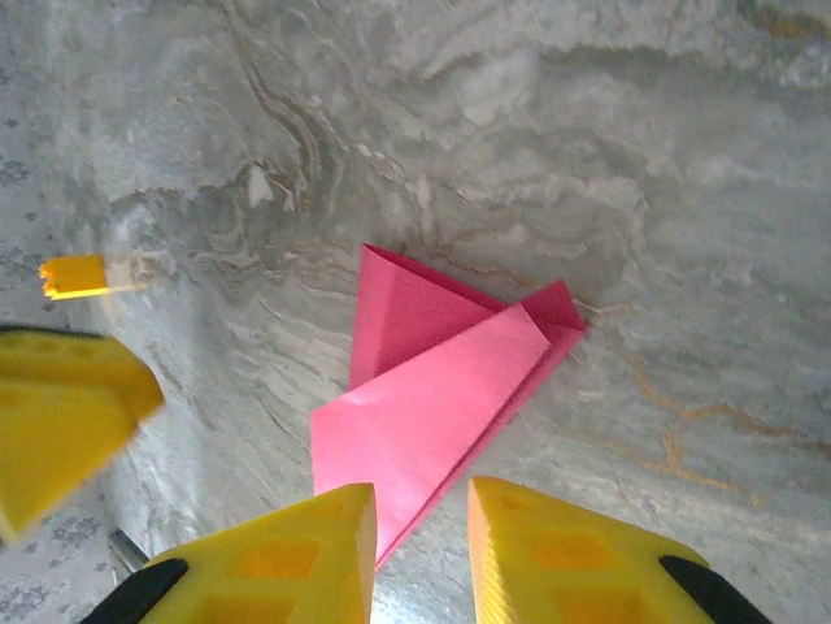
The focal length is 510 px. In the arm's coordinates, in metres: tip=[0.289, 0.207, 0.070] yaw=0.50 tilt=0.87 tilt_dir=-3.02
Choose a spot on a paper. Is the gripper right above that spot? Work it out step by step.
Paper: at (448, 358)
Spot straight below the gripper: (578, 425)
Error right in the image ≈ -0.032 m
Error up in the image ≈ 0.015 m
Image right, in the arm's axes = (cos(yaw), sin(yaw)) = (cos(0.50), sin(0.50)) = (0.878, 0.479)
Image up, in the arm's axes = (-sin(yaw), cos(yaw)) = (-0.479, 0.878)
Move = error right × image right + error up × image up = -0.032 × (0.878, 0.479) + 0.015 × (-0.479, 0.878) = (-0.035, -0.002) m
Target = tip + move = (0.289, 0.207) + (-0.035, -0.002) = (0.254, 0.205) m
Length of the move = √((-0.035)² + (-0.002)²) = 0.035 m
Lined up (within 0.02 m)? 0.035 ≥ 0.02, so no
